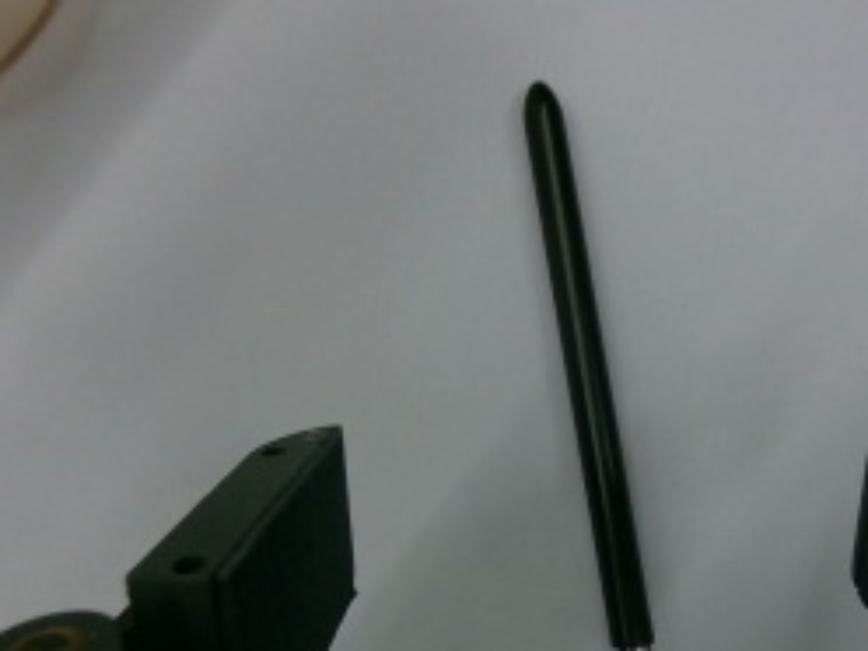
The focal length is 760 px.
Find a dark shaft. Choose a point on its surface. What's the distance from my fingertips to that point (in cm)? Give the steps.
Where the fingertips would meet: pixel (610, 471), depth: about 11.4 cm
Dark shaft: pixel (621, 568), depth: about 13.2 cm
Forward = object depth - fingertip depth = 13.2 - 11.4 = 1.8 cm
Right of the fingertips: about 0.4 cm
Down from the fingertips: about 1.8 cm
Total distance = sqrt(forward^2 + right^2 + down^2) = sqrt(1.8^2 + 0.4^2 + 1.8^2) = 2.6 cm
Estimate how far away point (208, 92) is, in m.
0.146
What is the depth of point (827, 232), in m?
0.137
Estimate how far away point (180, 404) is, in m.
0.142
